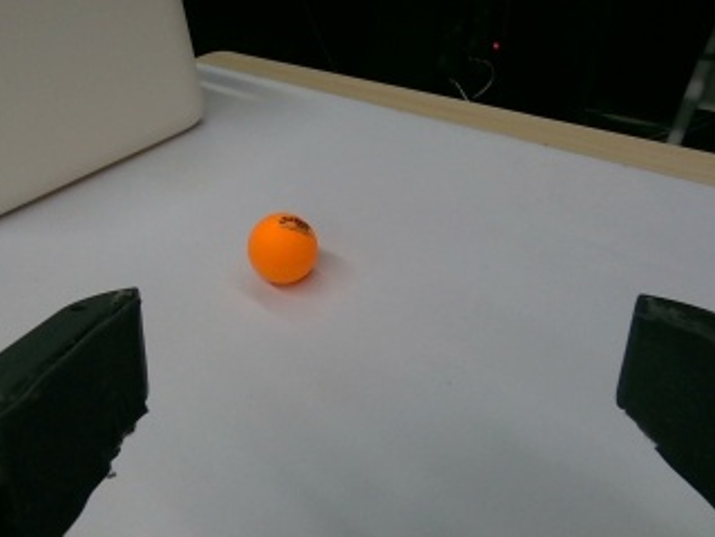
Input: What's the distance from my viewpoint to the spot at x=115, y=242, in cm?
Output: 32.4
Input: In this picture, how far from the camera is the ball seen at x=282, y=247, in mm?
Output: 259
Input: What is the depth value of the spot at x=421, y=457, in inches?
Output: 7.8
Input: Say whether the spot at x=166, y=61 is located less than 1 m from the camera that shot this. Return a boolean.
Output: True
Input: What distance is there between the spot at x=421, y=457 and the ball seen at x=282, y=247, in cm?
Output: 12.5
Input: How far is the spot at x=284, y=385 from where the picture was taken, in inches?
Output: 9.0
